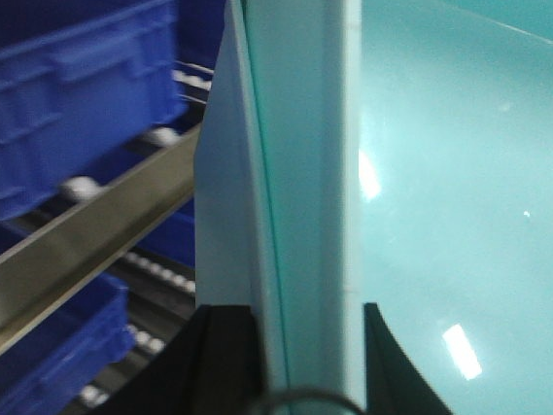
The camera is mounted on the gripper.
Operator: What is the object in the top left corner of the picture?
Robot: A blue plastic bin
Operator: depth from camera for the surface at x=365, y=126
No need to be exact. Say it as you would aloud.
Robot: Two hundred ten millimetres.
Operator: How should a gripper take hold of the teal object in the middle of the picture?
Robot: Pinch its upright wall firmly between the fingers, one on each side.
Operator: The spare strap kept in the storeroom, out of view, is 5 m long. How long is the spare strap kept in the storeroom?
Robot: 5 m
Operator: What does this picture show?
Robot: A close-up of the edge of a teal plastic container between dark gripper fingers, with blurry blue bins and a metal rail in the background.
